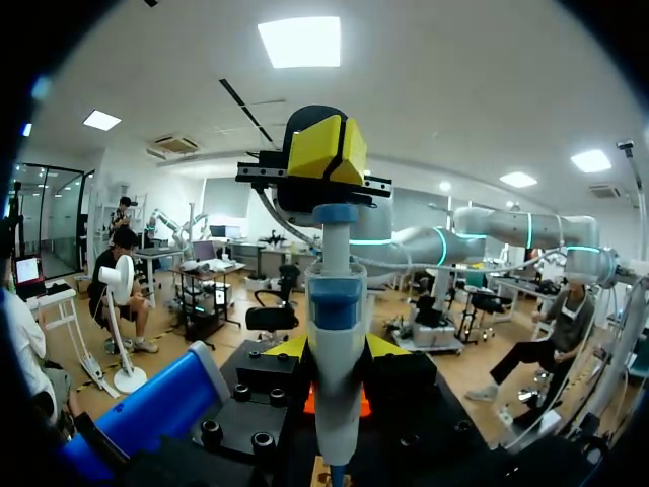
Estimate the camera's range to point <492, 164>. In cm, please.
267.0
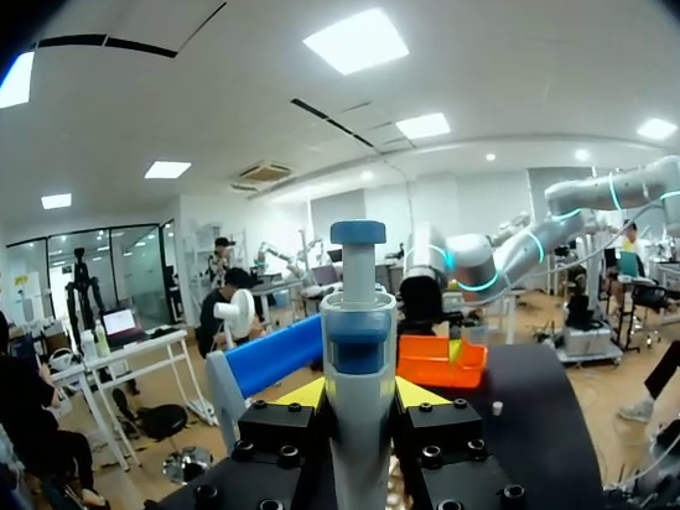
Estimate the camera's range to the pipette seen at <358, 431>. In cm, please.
7.9
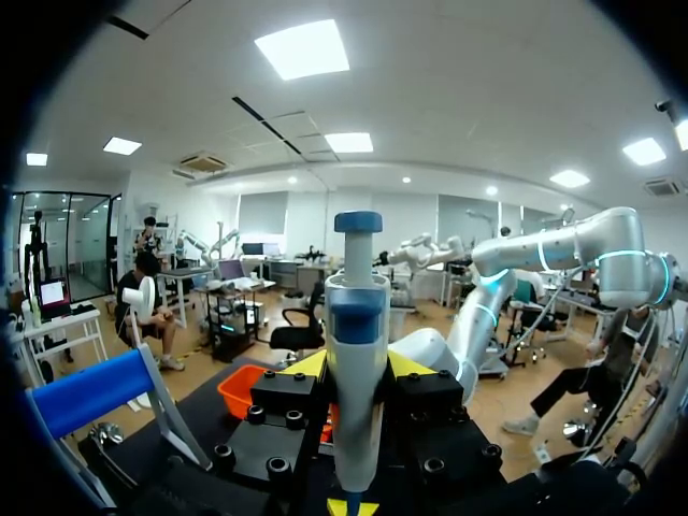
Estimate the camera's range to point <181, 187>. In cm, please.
377.1
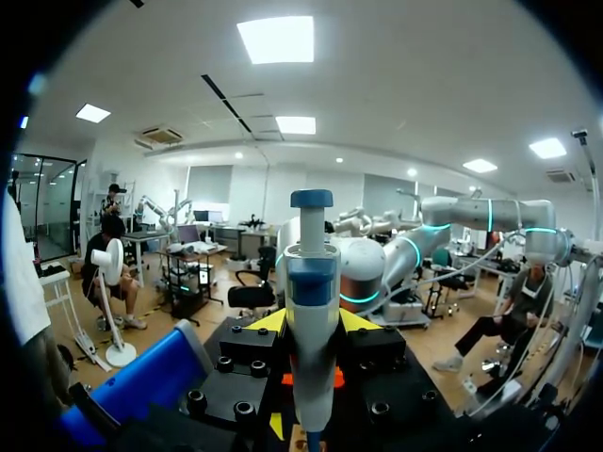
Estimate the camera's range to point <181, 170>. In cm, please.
502.6
